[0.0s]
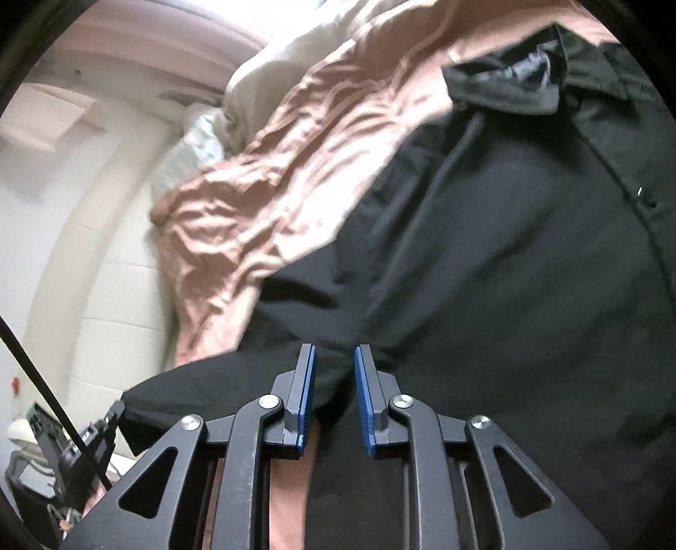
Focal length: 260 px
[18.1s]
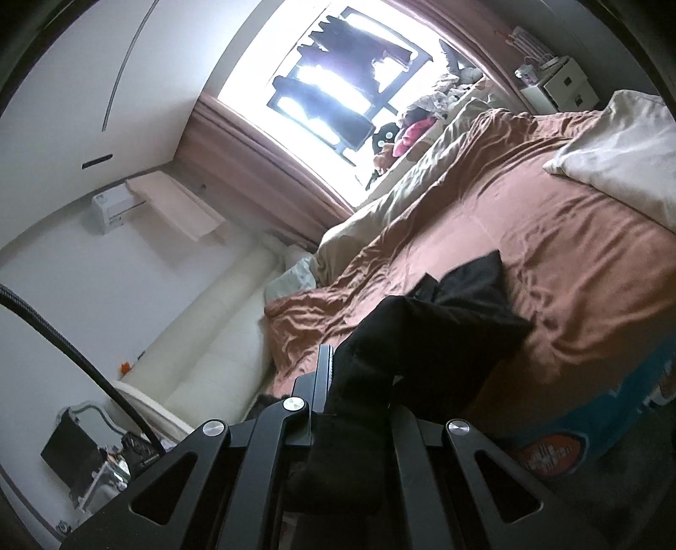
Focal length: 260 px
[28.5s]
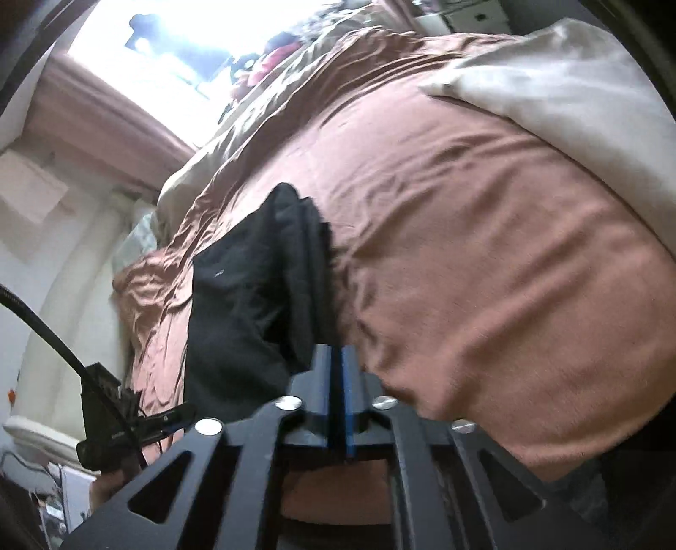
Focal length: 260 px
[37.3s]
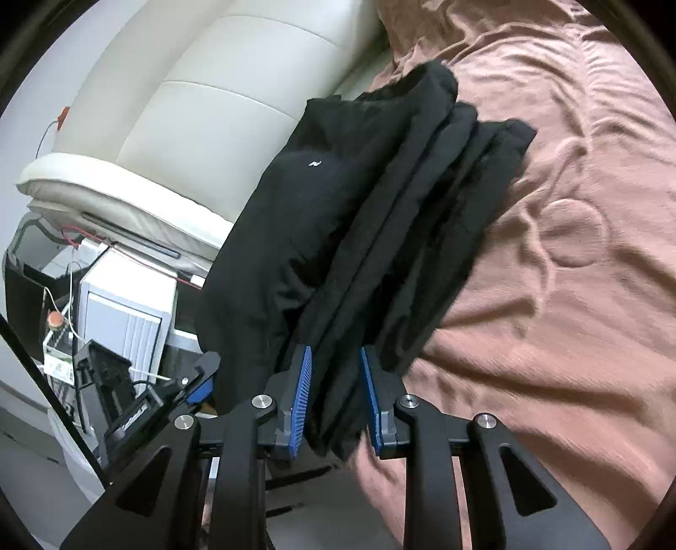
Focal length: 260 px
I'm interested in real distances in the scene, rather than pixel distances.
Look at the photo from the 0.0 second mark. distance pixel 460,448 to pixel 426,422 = 16 mm
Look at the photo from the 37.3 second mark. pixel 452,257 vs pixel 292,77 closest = pixel 452,257
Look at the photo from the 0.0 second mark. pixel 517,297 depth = 121 mm
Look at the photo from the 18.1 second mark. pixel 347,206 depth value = 2069 mm
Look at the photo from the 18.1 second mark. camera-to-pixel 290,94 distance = 1944 mm
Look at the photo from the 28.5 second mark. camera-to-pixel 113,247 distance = 1228 mm
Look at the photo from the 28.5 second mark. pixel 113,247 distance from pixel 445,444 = 1876 mm
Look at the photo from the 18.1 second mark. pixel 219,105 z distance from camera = 1623 mm
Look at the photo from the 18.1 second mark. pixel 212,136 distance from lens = 1776 mm
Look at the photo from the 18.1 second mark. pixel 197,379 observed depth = 1175 mm
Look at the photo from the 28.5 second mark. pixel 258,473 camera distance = 48 mm
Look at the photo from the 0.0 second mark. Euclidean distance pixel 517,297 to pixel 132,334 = 915 mm
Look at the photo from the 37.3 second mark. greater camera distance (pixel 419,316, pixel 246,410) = pixel 419,316
